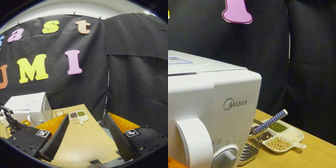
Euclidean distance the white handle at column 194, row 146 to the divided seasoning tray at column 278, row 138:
389mm
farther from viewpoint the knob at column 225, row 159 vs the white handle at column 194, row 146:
the knob
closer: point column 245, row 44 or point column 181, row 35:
point column 181, row 35
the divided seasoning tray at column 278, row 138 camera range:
466mm
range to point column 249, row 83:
174mm
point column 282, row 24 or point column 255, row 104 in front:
point column 255, row 104
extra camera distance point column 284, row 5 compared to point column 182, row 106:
786mm
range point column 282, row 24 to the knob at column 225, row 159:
880mm
